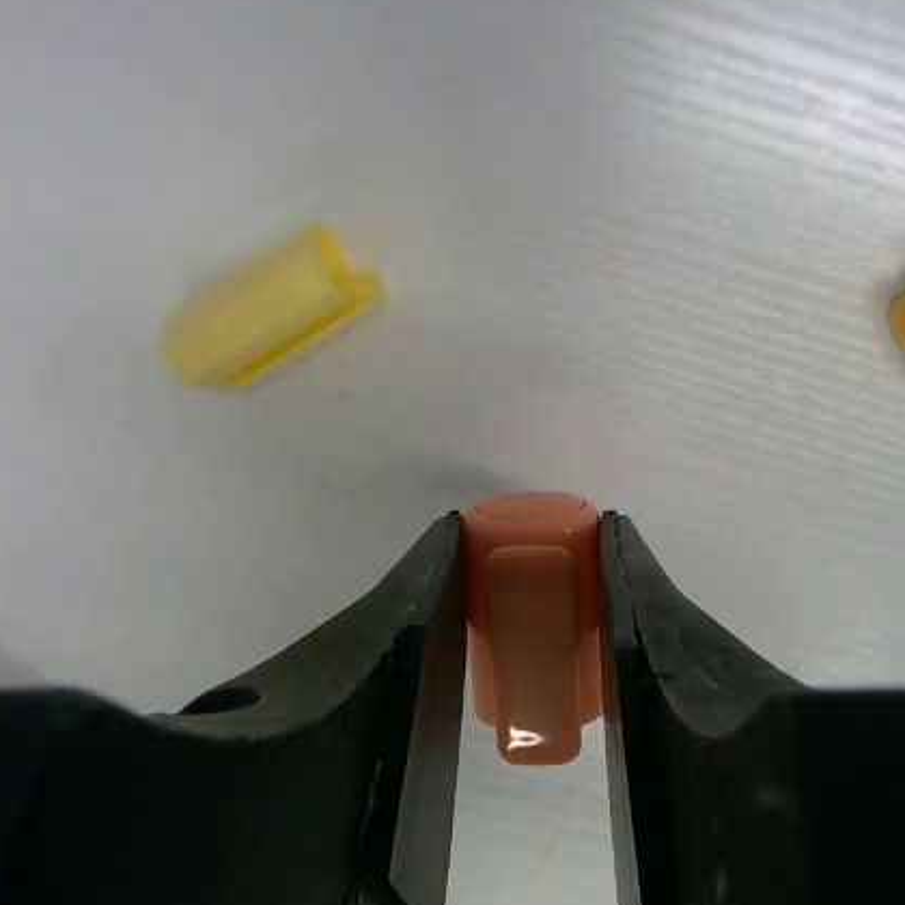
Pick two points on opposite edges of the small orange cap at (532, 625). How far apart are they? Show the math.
Real size ≈ 4.6 cm
Edge pixels: (531, 492), (534, 763)
Size in the image = √((534 - 531)² + (763 - 492)²) = 271 px
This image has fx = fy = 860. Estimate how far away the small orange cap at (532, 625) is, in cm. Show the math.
Distance = focal length · real size / size in the image = 860 · 4.6 / 271 = 14.6 cm
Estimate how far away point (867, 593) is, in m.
0.20
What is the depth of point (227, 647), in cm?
20.9
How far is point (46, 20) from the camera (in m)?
0.18
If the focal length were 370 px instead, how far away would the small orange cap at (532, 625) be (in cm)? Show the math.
Distance = focal length · real size / size in the image = 370 · 4.6 / 271 = 6.3 cm
